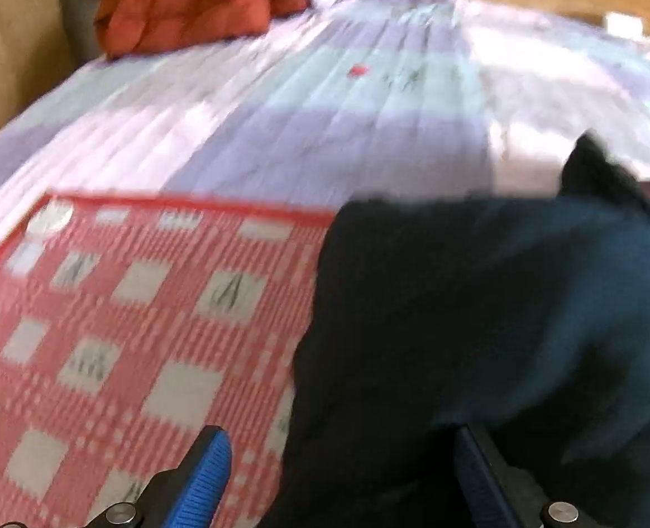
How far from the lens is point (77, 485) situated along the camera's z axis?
0.129 m

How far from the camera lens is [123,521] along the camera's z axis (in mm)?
56

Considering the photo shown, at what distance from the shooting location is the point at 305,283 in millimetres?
218

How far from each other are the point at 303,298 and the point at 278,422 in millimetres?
78

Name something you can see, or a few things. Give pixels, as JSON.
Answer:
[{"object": "red checked sheet", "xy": [85, 343]}]

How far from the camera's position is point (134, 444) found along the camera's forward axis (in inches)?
5.89

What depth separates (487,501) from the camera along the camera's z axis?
6.9 cm

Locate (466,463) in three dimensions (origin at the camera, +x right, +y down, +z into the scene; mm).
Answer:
(43, 59, 88)

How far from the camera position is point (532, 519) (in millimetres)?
52

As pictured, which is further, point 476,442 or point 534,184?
point 534,184

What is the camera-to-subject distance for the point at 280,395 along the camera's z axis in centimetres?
16.8

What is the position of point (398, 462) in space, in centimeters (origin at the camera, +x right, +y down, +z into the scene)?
(2.4, 6.5, 10.2)

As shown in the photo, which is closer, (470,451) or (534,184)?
(470,451)

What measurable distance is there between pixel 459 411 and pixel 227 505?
4.39 inches

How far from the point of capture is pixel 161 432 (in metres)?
0.154

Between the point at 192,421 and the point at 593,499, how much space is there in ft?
0.599
